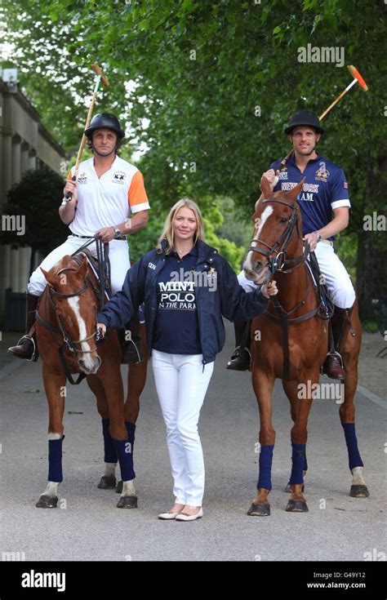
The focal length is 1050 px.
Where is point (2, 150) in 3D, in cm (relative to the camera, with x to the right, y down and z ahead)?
(-605, -474, 3334)

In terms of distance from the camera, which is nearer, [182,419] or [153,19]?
[182,419]

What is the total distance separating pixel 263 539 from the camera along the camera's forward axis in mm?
6766

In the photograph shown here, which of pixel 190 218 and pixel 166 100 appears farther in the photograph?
pixel 166 100

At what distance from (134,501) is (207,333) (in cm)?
142

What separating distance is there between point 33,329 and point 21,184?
2050cm

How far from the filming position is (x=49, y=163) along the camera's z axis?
46.9m

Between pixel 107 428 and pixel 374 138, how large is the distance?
15.7m

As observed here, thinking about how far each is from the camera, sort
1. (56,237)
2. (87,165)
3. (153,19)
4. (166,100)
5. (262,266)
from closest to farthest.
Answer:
(262,266), (87,165), (153,19), (56,237), (166,100)

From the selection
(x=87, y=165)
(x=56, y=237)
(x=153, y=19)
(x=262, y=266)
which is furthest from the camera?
(x=56, y=237)

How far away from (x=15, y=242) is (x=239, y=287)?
824 inches

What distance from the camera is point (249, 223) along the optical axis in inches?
1852

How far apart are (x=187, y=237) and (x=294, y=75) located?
1420 centimetres

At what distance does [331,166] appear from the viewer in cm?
822

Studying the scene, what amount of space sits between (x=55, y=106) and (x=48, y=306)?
32400 mm

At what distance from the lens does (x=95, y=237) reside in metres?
8.03

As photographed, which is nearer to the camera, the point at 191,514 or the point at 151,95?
the point at 191,514

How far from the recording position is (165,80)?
24.0 meters

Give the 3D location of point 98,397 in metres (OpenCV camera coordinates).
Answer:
(-0.78, 0.81, 8.63)

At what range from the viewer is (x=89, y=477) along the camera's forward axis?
8898 millimetres

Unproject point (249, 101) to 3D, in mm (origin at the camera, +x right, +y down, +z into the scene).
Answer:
(1167, -4141, 21922)

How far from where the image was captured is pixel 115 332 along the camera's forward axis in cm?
790

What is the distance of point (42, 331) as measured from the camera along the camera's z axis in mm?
7879
